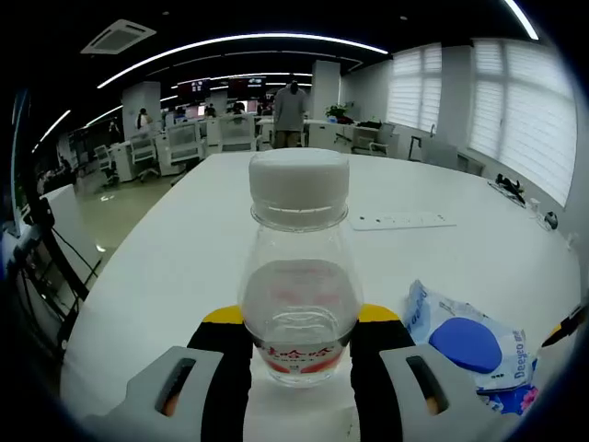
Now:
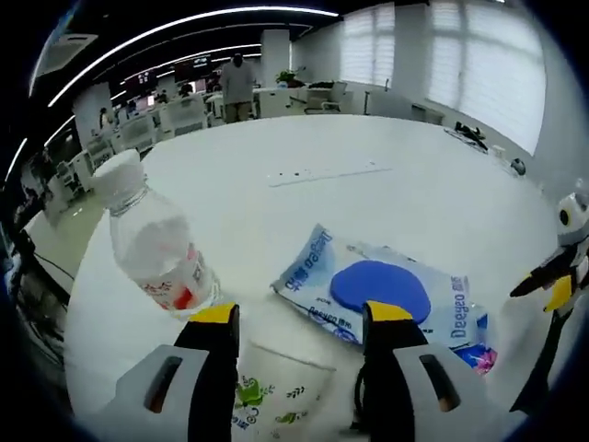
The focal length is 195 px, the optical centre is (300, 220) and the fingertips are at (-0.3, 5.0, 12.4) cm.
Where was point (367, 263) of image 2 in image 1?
[456, 320]
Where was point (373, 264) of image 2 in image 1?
[460, 321]
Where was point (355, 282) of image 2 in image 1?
[450, 337]
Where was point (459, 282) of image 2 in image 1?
[518, 334]
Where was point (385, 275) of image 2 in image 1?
[469, 331]
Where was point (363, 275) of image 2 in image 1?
[453, 332]
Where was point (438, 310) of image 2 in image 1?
[507, 358]
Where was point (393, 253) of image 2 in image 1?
[472, 310]
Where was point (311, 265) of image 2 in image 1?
[415, 321]
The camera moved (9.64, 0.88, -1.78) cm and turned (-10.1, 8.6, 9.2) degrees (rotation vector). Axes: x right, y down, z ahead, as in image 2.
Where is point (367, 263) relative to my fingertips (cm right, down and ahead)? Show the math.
In image 1: (456, 320)
Lens distortion: too large to triangulate
Depth by eye: about 21.3 cm
Right of the camera: about 7.8 cm
Down from the camera: about 5.1 cm
Offset = (right, down, depth) - fingertips = (7.8, 5.1, 21.3) - (-0.3, 5.0, 12.4) = (8.1, 0.1, 8.9) cm
If I closed now, would that point be between the fingertips? no
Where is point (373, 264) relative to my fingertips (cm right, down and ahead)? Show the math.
In image 1: (460, 321)
Lens distortion: too large to triangulate
Depth by eye: about 21.1 cm
Right of the camera: about 8.5 cm
Down from the camera: about 5.2 cm
Offset = (right, down, depth) - fingertips = (8.5, 5.2, 21.1) - (-0.3, 5.0, 12.4) = (8.8, 0.2, 8.7) cm
If I closed now, would that point be between the fingertips? no
